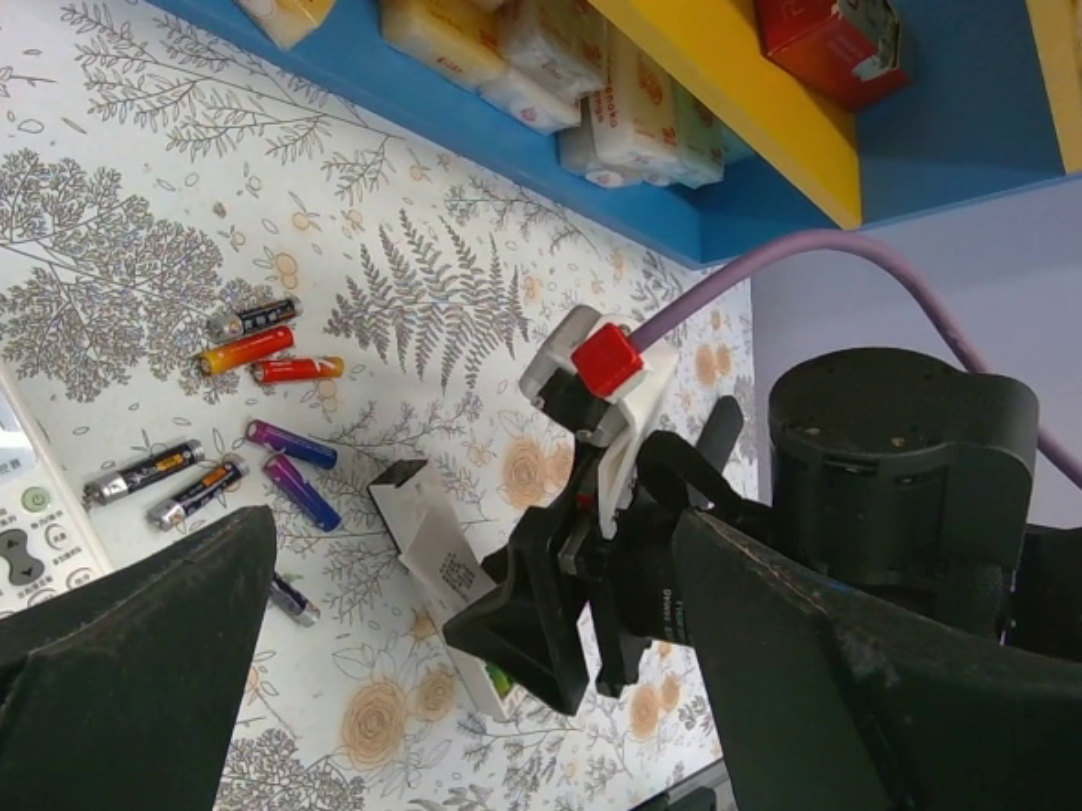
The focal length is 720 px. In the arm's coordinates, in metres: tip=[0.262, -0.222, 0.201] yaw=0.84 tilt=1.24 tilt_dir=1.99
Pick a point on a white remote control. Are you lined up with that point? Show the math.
White remote control: pixel (2, 535)
Where the gripper would land if it went straight down: (106, 541)
Gap right in the picture ≈ -0.040 m
Gap up in the picture ≈ 0.001 m
Picture right, in the arm's axes = (cos(yaw), sin(yaw)) = (cos(0.84), sin(0.84)) = (0.667, 0.745)
Picture up, in the arm's axes = (-sin(yaw), cos(yaw)) = (-0.745, 0.667)
Move = gap right × picture right + gap up × picture up = -0.040 × (0.667, 0.745) + 0.001 × (-0.745, 0.667) = (-0.027, -0.029) m
New position = tip + move = (0.262, -0.222) + (-0.027, -0.029) = (0.235, -0.251) m
Distance to move = √((-0.027)² + (-0.029)²) = 0.040 m
Lined up (within 0.02 m)? 0.040 ≥ 0.02, so no
